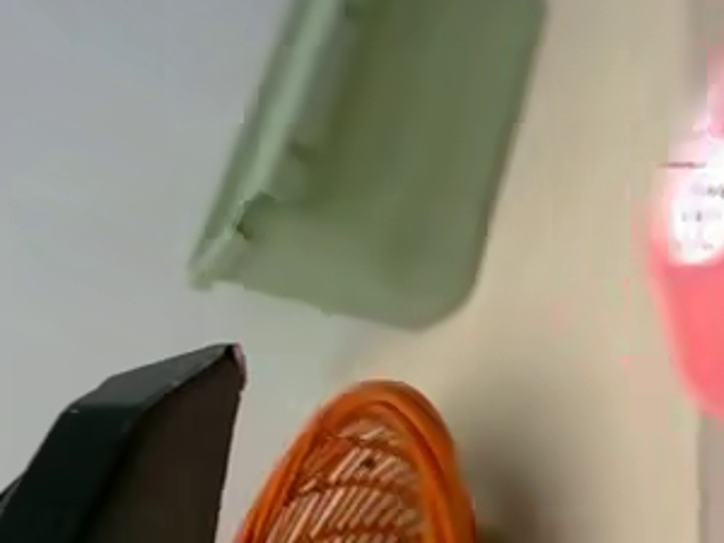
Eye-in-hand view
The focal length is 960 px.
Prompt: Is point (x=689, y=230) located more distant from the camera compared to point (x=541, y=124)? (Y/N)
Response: N

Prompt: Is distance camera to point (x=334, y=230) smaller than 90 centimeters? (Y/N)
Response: Y

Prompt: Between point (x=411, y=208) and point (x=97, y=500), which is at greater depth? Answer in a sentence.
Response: Depth comparison of point (x=411, y=208) and point (x=97, y=500): the farther is point (x=411, y=208).

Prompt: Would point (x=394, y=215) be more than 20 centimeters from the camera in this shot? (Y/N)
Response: Y

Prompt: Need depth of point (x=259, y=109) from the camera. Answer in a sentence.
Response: The range from the camera to point (x=259, y=109) is 64.9 centimeters.

